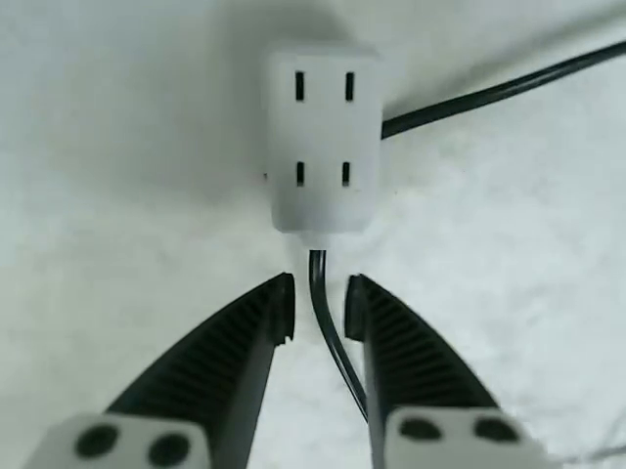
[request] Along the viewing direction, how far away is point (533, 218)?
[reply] About 15.8 cm
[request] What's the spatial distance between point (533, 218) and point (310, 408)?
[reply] About 11.2 cm
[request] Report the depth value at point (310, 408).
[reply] About 18.0 cm
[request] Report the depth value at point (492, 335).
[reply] About 17.3 cm
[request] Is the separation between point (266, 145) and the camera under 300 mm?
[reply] Yes
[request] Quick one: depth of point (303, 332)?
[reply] About 16.8 cm
